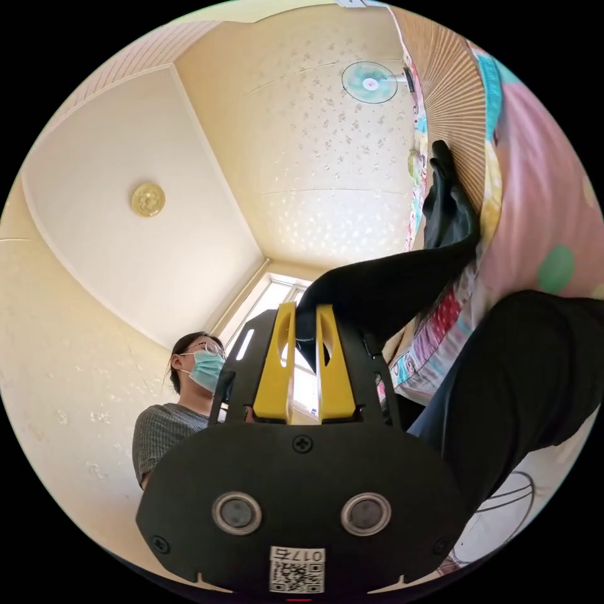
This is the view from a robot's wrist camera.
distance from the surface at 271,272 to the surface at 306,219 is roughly 1.34 metres
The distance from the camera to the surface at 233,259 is 2.81 metres.
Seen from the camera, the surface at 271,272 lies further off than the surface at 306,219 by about 1.07 metres.
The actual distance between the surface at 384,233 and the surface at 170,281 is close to 2.85 metres.
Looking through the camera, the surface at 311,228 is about 2.28 metres away.
